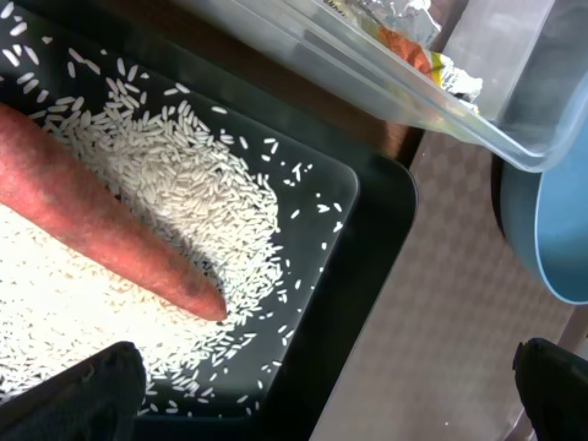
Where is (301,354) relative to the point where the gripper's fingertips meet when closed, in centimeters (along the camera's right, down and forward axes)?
(-0.2, 4.7, 14.4)

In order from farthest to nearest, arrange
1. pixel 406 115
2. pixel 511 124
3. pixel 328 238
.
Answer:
1. pixel 328 238
2. pixel 406 115
3. pixel 511 124

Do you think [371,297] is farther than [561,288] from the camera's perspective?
No

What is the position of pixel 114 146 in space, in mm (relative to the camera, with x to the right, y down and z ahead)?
(-74, -31, 171)

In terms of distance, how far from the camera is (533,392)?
85mm

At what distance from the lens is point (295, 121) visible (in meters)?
0.19

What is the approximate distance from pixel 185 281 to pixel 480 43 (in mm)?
187

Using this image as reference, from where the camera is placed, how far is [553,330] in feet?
1.20

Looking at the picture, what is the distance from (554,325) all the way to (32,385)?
16.22 inches

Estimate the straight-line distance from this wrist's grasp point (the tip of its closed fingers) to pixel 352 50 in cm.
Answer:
9.1

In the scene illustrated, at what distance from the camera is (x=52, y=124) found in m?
0.16

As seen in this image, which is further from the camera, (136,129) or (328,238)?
(328,238)

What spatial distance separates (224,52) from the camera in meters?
0.18

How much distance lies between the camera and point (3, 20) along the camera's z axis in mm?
147

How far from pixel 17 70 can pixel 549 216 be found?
0.35m

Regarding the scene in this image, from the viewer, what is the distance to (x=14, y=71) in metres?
0.15

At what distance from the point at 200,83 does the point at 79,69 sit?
4.5cm

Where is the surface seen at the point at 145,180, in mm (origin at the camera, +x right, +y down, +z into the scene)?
(-64, -17, 179)

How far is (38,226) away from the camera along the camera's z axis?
0.497 feet

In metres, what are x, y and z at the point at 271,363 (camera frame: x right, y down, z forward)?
(-0.013, 0.086, 0.241)

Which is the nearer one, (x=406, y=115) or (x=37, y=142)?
(x=37, y=142)

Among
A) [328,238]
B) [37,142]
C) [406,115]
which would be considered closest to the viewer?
[37,142]

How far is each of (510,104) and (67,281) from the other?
0.686 feet

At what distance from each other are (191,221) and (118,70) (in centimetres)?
7.0

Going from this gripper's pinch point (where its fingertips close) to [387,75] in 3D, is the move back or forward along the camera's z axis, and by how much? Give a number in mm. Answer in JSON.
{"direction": "forward", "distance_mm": 29}

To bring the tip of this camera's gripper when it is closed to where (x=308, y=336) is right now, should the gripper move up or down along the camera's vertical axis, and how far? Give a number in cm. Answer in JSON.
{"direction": "down", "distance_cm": 3.5}

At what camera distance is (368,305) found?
214 millimetres
